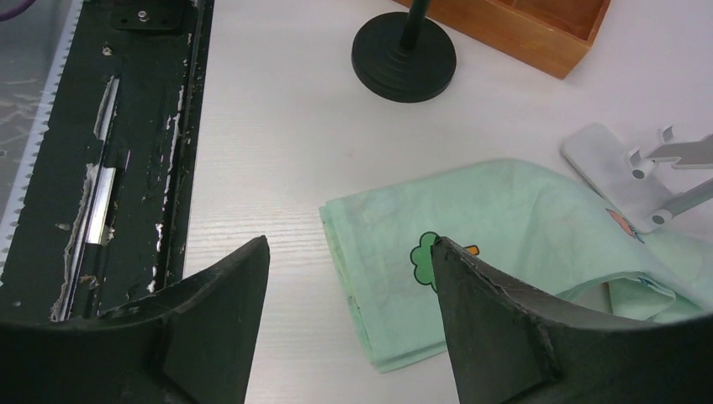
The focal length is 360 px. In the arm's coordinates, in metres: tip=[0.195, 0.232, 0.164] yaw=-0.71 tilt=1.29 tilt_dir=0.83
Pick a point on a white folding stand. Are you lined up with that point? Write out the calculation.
White folding stand: pixel (617, 172)
Going straight down, the gripper lands at: (333, 300)
Offset right in the image ≈ 0.273 m
Offset up in the image ≈ 0.121 m
Image right, in the arm's axes = (cos(yaw), sin(yaw)) = (cos(-0.71), sin(-0.71)) = (0.758, -0.652)
Image up, in the arm's axes = (-sin(yaw), cos(yaw)) = (0.652, 0.758)
Move = offset right × image right + offset up × image up = 0.273 × (0.758, -0.652) + 0.121 × (0.652, 0.758) = (0.286, -0.086) m
Target = tip + move = (0.195, 0.232) + (0.286, -0.086) = (0.481, 0.146) m
Distance to move = √(0.286² + (-0.086)²) = 0.299 m
Lined up (within 0.02 m)? 0.299 ≥ 0.02, so no
